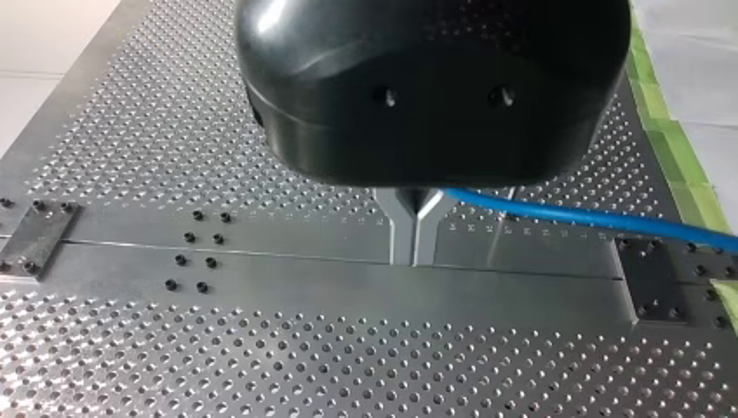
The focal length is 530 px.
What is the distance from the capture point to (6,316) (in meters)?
0.490

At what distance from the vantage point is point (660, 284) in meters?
0.527

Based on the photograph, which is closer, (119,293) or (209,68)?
(119,293)

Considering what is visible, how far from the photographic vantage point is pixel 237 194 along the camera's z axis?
23.54 inches

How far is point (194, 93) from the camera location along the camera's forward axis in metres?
0.716

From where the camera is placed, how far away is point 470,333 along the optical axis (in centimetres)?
49.1

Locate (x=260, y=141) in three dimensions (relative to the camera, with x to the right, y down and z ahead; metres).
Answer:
(-0.143, -0.104, 0.658)

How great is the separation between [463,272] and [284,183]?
23.0 cm

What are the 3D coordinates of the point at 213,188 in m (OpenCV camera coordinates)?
(-0.184, -0.042, 0.602)

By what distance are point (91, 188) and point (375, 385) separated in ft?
1.285

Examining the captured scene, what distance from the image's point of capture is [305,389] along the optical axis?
452 millimetres

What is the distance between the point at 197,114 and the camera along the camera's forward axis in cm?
68.9

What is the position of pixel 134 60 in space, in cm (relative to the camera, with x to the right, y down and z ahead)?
(-34.5, -23.8, 76.3)

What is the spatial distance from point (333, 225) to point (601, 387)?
300 millimetres

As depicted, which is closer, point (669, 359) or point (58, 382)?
point (58, 382)

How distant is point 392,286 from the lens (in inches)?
20.56

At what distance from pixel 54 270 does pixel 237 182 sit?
7.99 inches

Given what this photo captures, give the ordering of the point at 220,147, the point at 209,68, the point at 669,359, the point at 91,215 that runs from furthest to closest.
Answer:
the point at 209,68 → the point at 220,147 → the point at 91,215 → the point at 669,359

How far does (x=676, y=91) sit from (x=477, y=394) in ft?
1.839

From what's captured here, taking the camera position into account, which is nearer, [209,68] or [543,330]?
[543,330]

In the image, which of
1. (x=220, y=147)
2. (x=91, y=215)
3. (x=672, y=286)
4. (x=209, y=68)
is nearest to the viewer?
(x=672, y=286)

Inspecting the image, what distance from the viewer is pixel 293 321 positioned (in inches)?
19.45

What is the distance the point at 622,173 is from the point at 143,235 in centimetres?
54.8
